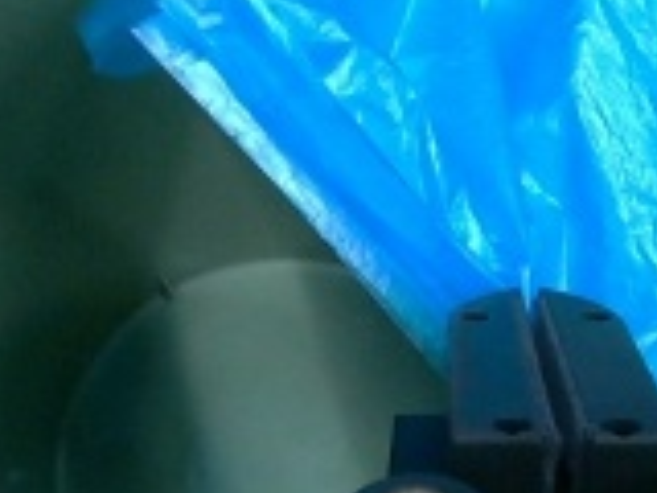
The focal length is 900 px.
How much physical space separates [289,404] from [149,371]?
0.05 metres

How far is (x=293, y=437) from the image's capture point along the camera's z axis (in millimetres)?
322

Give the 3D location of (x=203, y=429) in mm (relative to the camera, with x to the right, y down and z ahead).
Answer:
(-44, 66, 323)

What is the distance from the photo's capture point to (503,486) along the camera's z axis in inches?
2.98

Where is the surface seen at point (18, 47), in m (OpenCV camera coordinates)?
(-0.072, -0.046, 0.226)

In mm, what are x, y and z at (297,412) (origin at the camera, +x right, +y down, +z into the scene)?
(-11, 61, 328)

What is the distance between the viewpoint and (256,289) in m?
0.36

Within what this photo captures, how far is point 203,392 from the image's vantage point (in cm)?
33.1

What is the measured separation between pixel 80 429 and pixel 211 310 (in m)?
0.07

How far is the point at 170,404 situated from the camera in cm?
32.7

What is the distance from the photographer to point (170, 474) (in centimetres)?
31.2

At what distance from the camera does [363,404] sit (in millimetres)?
331

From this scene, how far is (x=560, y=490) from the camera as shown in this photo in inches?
3.09

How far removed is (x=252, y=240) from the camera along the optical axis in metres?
0.35
